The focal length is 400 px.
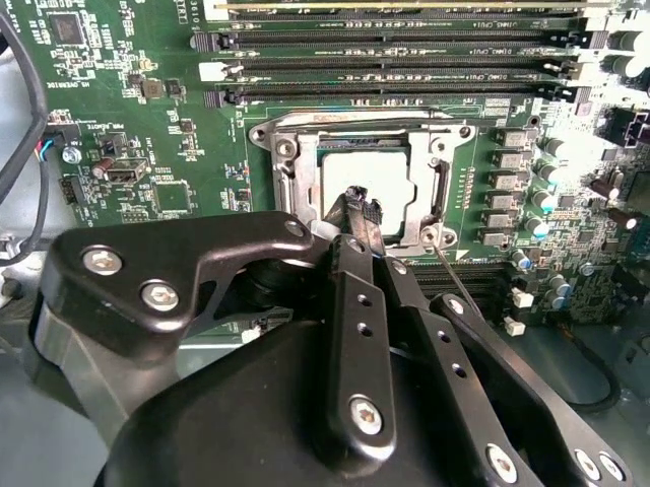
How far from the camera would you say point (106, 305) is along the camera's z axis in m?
0.067

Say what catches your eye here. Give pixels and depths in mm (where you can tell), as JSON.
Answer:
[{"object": "thin wire lever", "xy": [460, 284]}, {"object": "green board", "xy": [152, 122], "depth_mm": 178}, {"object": "silvery chip", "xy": [383, 182], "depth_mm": 187}, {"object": "metal cover", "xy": [286, 176], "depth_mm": 186}]

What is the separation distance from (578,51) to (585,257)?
4.40 inches

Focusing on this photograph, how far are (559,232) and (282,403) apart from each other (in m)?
0.197

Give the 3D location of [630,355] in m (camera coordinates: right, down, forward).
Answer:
(0.156, 0.058, 0.202)

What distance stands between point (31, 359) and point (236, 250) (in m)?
0.047

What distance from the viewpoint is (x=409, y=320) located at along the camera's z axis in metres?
0.100

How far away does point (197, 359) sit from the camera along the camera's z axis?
22.1cm

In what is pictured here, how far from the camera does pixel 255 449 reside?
0.060 meters

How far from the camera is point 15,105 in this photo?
0.185 metres

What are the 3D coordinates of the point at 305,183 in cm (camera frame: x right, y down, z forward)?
(-0.9, -2.7, 18.6)

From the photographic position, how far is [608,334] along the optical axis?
0.776ft

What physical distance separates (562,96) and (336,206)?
10.3 centimetres

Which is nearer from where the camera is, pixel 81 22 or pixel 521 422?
pixel 521 422

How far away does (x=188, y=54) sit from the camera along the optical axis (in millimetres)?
165

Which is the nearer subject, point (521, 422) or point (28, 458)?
point (521, 422)

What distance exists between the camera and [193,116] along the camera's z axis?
0.582 feet
